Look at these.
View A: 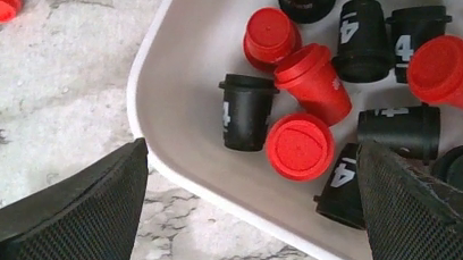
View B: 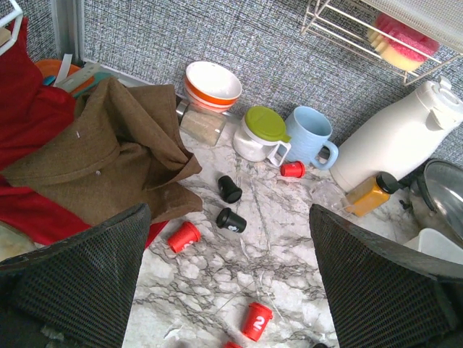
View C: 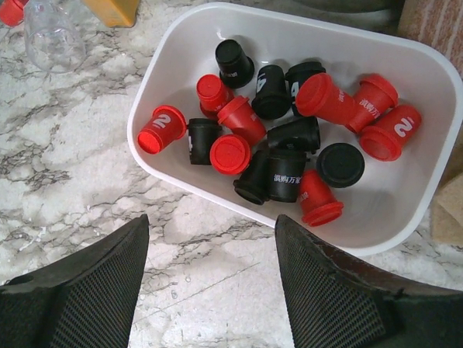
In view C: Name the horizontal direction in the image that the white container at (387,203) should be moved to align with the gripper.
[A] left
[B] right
[A]
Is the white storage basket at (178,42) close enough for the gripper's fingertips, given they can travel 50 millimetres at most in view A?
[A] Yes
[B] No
[B]
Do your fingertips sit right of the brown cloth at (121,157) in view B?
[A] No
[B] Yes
[B]
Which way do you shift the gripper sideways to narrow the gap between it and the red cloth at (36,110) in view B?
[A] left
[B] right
[A]
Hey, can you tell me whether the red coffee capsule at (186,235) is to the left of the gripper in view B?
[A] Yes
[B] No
[A]
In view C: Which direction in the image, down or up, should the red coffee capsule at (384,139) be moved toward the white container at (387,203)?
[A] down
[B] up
[A]
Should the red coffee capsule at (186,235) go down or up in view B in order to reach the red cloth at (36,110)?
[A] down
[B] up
[B]
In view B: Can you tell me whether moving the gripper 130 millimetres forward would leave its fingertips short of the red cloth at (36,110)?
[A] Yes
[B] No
[A]
